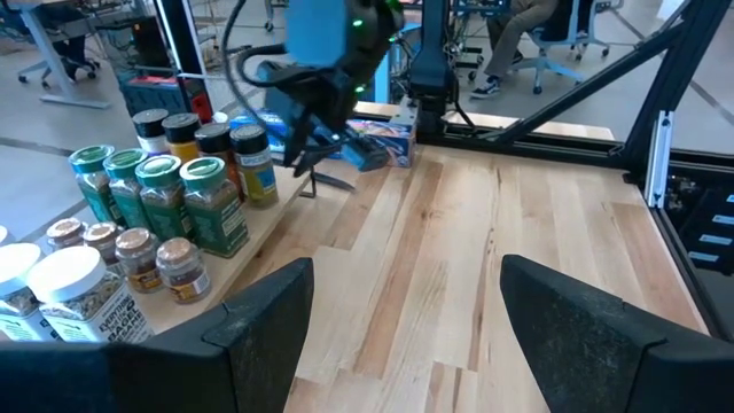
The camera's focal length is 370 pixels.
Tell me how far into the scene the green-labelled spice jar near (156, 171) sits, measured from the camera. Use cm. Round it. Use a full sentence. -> In camera coordinates, the green-labelled spice jar near (156, 171) has a depth of 37 centimetres.
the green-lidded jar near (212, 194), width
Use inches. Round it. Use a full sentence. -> Edge to edge, the green-lidded jar near (212, 194) spans 2 inches.
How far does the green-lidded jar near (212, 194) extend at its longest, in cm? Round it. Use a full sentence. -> From one end to the other, the green-lidded jar near (212, 194) is roughly 11 centimetres.
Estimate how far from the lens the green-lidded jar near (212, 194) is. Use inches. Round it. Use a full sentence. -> The depth of the green-lidded jar near (212, 194) is 15 inches.
